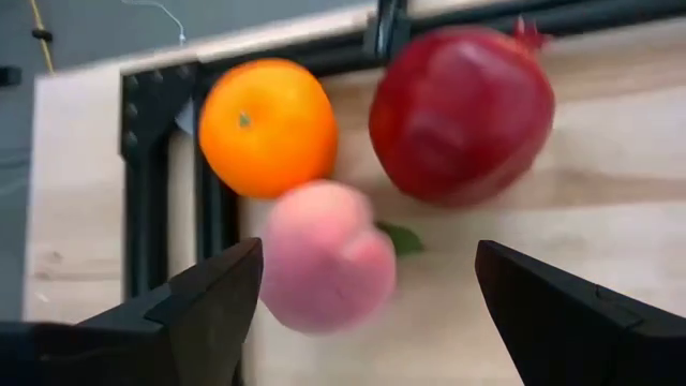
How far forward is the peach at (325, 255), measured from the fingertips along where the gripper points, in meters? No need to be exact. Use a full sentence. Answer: The gripper's remaining advance to be level with the peach at (325, 255) is 0.03m.
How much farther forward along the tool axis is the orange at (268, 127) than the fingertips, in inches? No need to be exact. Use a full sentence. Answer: The approach-axis offset between the TCP and the orange at (268, 127) is 3in.
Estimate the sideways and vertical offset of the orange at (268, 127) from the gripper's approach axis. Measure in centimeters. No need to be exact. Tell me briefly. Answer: Move 5cm left and 3cm up.
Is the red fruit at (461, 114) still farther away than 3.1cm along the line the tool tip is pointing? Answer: Yes.
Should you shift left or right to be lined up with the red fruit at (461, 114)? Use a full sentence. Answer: To grasp the red fruit at (461, 114), the jaws have to slide right.
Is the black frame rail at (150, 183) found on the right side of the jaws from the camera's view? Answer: No.
